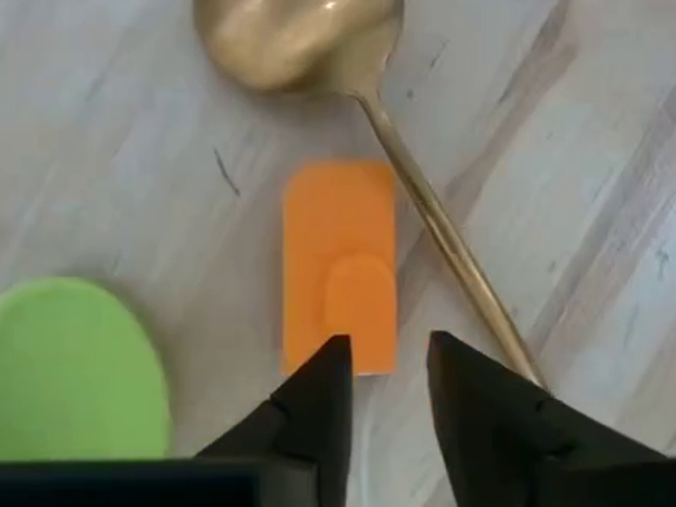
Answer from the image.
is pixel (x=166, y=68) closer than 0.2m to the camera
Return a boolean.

true

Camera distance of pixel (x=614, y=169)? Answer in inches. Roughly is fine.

It's about 6in away.

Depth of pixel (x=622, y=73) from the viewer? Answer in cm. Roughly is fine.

It's 15cm away.

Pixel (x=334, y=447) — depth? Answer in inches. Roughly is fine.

Approximately 3in.

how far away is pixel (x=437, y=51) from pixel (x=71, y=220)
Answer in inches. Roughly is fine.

It's about 4in.

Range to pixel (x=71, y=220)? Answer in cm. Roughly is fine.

Around 13cm.

